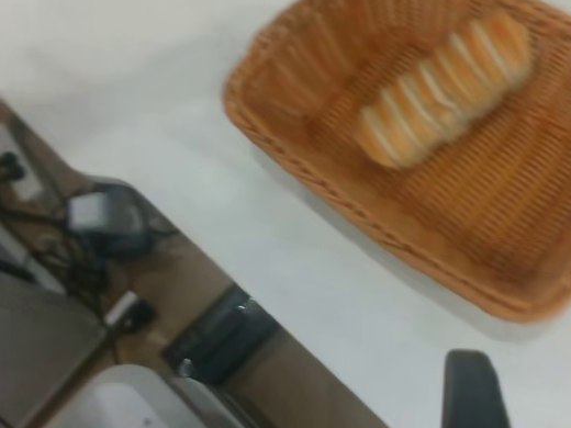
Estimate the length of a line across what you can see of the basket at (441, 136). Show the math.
Real span ~ 20.7 cm
Edge pixels: (366, 236), (543, 1)
Span in the image = sqrt((543 - 366)**2 + (236 - 1)**2) = 294 px
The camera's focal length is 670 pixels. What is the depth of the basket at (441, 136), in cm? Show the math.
Distance = focal length * real span / span in the image = 670 * 20.7 / 294 = 47.2 cm
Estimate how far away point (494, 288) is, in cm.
43.3
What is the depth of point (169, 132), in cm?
58.7
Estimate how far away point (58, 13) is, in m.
0.641
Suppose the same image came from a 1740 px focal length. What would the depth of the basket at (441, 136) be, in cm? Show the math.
Distance = focal length * real span / span in the image = 1740 * 20.7 / 294 = 122.5 cm
